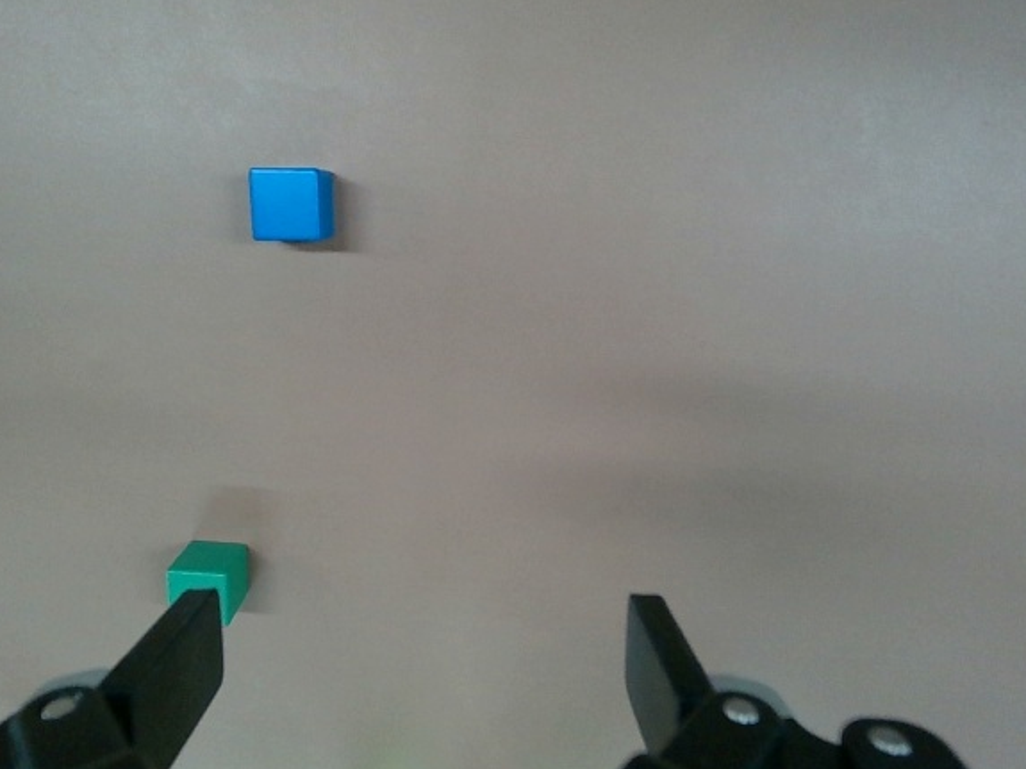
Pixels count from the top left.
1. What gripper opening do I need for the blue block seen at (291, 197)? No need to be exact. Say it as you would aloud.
Six centimetres
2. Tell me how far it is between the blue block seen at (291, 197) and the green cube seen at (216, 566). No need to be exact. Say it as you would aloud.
Thirty centimetres
